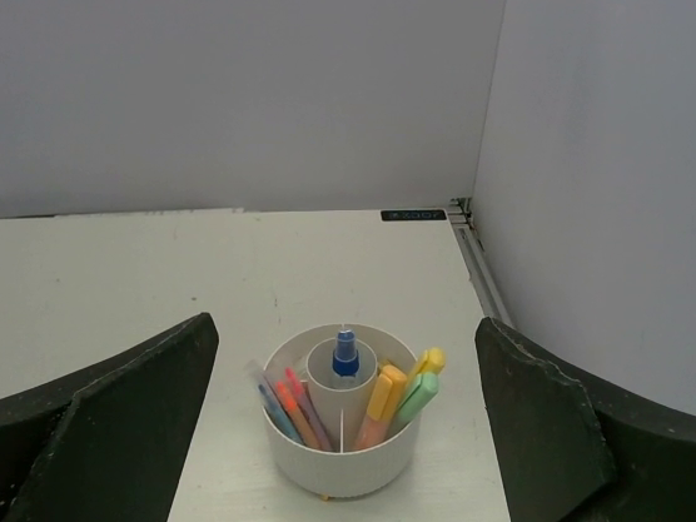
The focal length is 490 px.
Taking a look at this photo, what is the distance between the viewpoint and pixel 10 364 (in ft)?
1.921

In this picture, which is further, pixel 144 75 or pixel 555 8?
pixel 144 75

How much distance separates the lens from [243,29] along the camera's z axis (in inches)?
27.85

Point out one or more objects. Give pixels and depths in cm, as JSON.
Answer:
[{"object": "rail", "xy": [476, 262], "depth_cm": 75.1}]

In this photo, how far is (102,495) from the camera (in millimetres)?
87

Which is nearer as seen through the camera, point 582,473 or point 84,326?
point 582,473

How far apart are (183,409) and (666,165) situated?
1.324ft

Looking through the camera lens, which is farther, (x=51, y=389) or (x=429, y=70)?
(x=429, y=70)

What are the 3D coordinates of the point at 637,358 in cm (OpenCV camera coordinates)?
(25.3, 8.5, 41.5)

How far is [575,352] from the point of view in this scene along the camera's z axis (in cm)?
51.9

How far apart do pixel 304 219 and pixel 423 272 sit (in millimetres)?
230

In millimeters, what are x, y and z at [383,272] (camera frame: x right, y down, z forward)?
(53, 17, 715)

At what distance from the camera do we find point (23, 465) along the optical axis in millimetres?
68

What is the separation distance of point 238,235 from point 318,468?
1.531 feet

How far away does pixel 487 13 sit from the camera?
0.706m

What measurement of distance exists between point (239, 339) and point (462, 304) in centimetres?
29.6

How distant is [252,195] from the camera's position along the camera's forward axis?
0.870 m

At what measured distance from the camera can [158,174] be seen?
83.8cm
